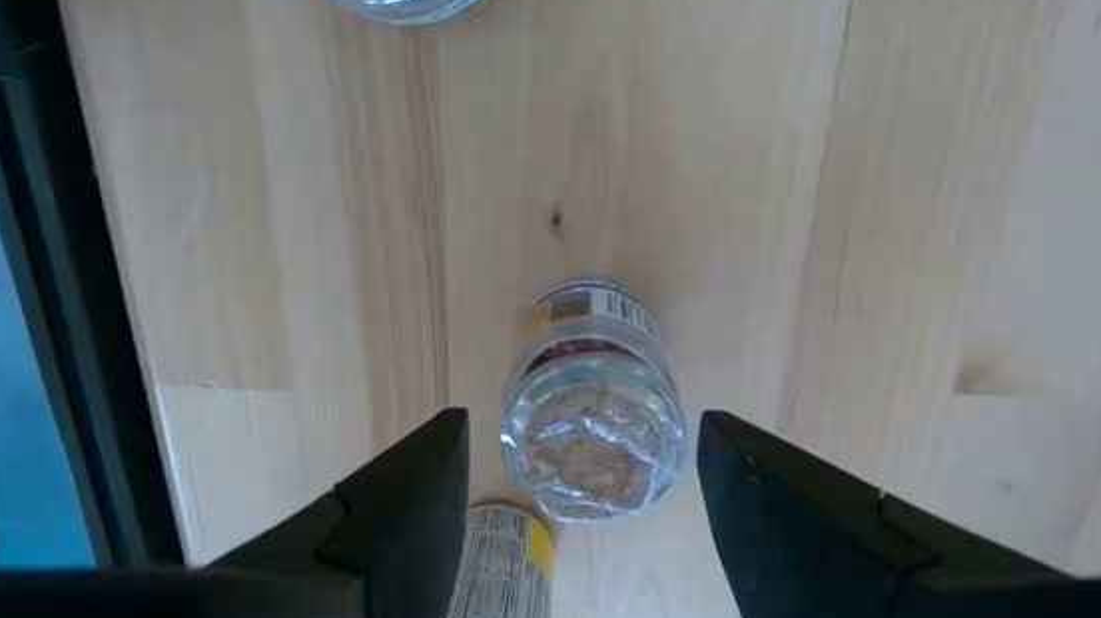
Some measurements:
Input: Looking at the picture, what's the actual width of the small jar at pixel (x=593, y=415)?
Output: 3.5cm.
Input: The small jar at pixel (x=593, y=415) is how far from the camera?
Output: 12.5cm.
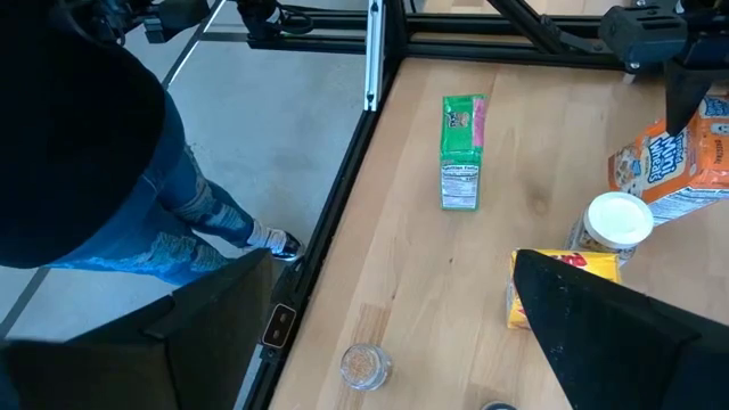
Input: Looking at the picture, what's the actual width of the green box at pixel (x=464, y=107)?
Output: 3.5cm.
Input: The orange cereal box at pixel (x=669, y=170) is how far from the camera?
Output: 30.2cm.
